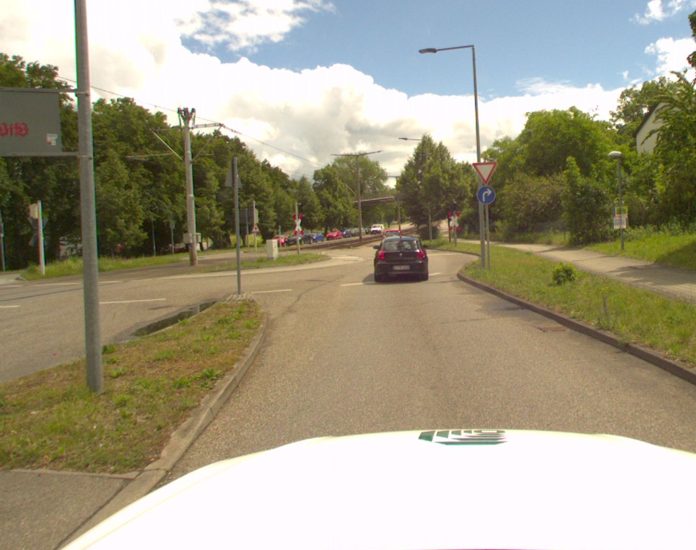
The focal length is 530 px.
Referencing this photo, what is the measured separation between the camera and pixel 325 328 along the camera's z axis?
9.16 meters

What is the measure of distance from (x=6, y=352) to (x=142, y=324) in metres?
2.26

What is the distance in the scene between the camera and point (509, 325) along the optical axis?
8.37 meters

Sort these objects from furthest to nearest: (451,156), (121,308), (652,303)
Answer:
1. (451,156)
2. (121,308)
3. (652,303)

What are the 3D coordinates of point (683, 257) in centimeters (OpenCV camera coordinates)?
(983, -43, 1386)

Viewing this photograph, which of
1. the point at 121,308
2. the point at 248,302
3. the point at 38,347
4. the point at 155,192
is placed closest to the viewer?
the point at 38,347

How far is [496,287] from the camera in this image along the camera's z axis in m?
12.6

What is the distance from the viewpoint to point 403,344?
745 centimetres

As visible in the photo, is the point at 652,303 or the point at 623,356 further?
the point at 652,303

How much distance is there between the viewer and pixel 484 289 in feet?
43.8

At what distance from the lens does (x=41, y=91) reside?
203 inches

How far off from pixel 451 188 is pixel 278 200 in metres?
38.3

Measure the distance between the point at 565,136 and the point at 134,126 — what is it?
132ft

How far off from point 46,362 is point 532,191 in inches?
1212

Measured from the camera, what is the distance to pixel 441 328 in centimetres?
842

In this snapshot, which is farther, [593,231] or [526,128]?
[526,128]

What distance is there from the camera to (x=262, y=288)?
646 inches

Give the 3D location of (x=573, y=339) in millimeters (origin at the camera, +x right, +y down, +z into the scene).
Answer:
(3132, 901, 6923)

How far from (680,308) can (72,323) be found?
10836 millimetres

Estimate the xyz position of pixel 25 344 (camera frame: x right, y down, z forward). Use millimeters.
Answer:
(-4755, 1000, 9427)

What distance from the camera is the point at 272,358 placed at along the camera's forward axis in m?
7.14

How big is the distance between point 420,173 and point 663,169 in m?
24.2

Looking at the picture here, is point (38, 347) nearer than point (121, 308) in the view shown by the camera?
Yes
